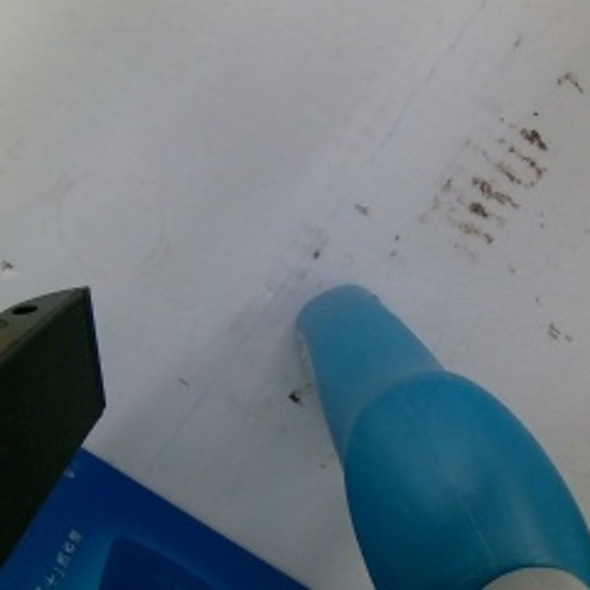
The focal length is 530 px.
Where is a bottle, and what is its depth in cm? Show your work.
Pixel: (448, 453)
Edges: (345, 475), (519, 423)
Size in the image = √((519 − 345)² + (475 − 423)²) = 182 px
Actual size ≈ 4.4 cm
Depth = focal length × actual size / size in the image = 530 × 4.4 / 182 = 12.8 cm
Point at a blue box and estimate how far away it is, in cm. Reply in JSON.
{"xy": [141, 544], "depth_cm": 23.9}
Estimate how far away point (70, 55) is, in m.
0.245
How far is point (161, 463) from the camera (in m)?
0.278
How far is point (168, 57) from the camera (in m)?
0.250
